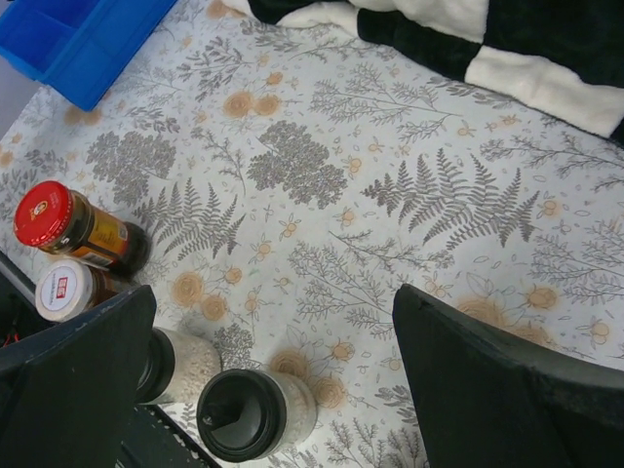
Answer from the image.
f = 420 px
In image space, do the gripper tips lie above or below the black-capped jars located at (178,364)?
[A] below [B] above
[B]

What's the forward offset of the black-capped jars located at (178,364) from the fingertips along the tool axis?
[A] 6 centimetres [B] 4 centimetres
[A]

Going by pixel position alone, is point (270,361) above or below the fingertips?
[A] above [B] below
[B]

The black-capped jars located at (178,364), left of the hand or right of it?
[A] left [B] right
[A]

